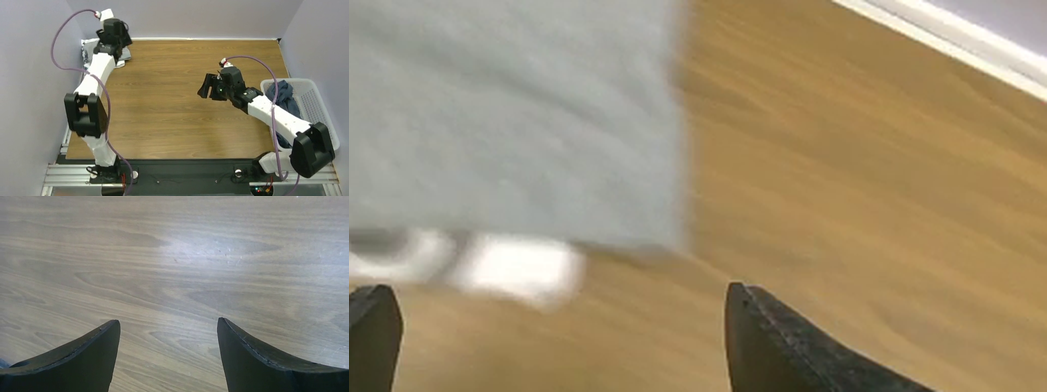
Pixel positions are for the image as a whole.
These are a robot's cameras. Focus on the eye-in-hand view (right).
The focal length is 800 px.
[INFO] the white baseboard located at [952, 33] lateral offset from the jaws: 7.8 inches to the right
[INFO] fingers to the white baseboard located at [952, 33] forward along the gripper's axis: 10.0 inches
